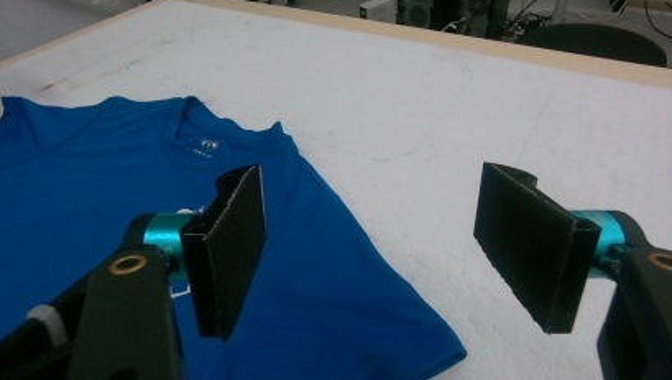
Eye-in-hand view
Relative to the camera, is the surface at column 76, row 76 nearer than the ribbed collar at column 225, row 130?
no
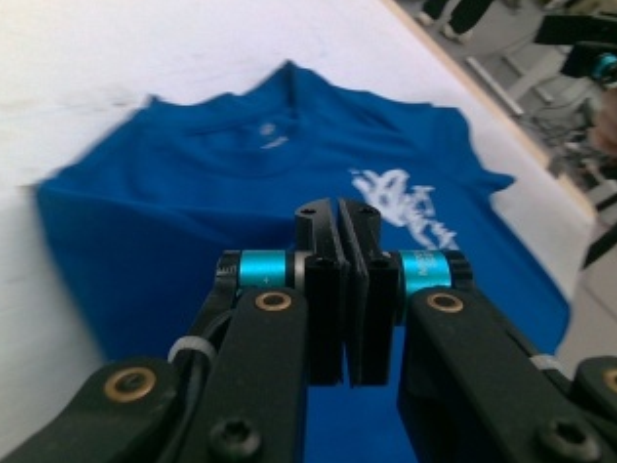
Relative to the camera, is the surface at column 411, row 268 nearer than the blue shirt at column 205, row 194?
yes
